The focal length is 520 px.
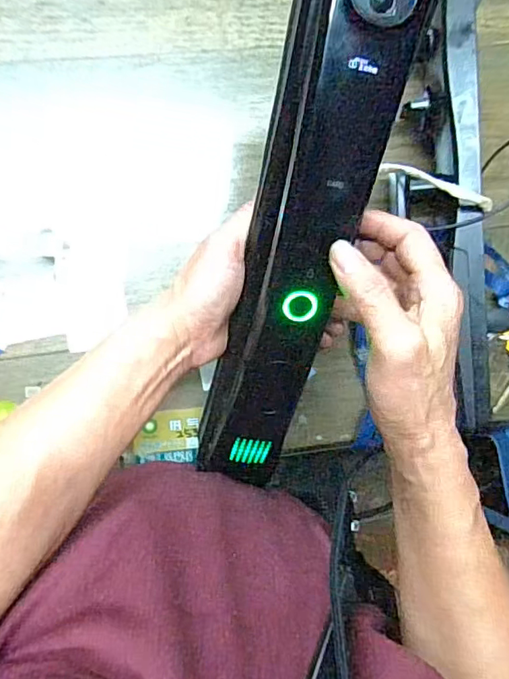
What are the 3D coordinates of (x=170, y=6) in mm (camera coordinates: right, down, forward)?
(-74, -291, 457)

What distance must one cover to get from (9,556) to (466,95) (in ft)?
1.499

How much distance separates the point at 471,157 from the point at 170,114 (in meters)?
0.257

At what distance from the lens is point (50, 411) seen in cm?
30.9

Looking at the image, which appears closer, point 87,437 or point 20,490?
point 20,490

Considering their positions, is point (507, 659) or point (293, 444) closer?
point (507, 659)

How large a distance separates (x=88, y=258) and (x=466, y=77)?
34.7 cm

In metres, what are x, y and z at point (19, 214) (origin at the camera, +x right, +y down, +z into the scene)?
(-0.202, -0.107, 0.448)

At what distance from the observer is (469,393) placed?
444 mm

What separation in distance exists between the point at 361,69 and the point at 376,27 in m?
0.020

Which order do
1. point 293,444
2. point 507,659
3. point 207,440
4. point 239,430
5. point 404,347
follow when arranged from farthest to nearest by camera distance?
point 293,444 → point 207,440 → point 239,430 → point 507,659 → point 404,347

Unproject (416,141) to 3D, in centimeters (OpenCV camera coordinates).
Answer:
(14.8, -18.0, 47.8)

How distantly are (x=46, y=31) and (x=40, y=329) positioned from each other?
0.829ft

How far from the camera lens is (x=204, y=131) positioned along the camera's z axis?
465mm

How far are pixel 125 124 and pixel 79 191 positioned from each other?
7.1 centimetres

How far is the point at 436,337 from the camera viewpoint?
285 mm

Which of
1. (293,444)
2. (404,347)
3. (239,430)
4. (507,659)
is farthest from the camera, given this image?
(293,444)

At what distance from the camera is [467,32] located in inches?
16.46

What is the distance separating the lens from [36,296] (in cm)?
45.5

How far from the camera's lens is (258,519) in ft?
1.220

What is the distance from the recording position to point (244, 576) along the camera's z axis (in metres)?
0.301

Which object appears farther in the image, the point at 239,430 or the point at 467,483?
the point at 239,430

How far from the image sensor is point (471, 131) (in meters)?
0.423
